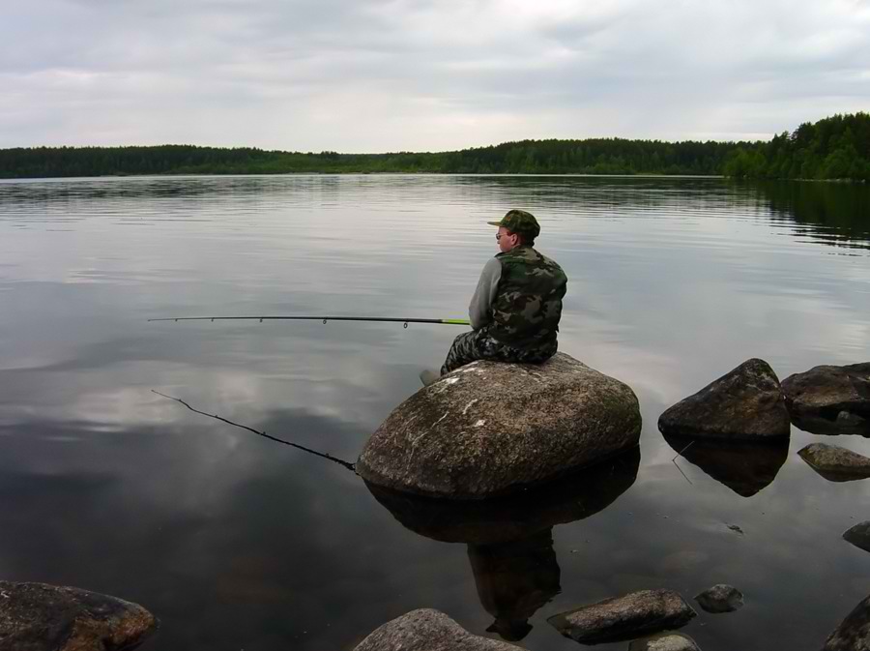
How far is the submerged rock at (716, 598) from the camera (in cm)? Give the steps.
Endpoints: (695, 600), (743, 595)
True size ≈ 36.1 cm
Size in pixels = √((743 - 695)² + (600 - 595)²) = 48 px
Focal length ≈ 800 px
Distance from the camera = focal length · true size / size in pixels = 800 · 36.1 / 48 = 601.7 cm
